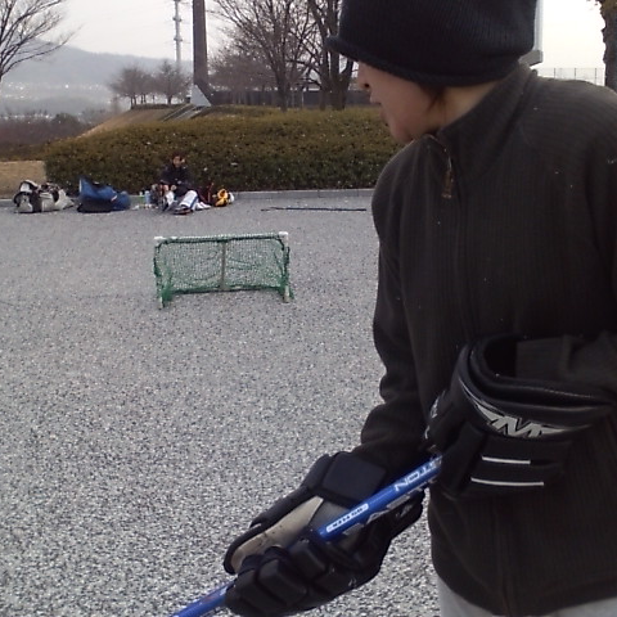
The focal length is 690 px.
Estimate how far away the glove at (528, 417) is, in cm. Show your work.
Endpoints: (518, 350), (434, 483)
Real size ≈ 17.8 cm
Apparent size = sqrt((518 - 434)^2 + (483 - 350)^2) = 157 px
Depth = focal length * real size / apparent size = 690 * 17.8 / 157 = 78.2 cm
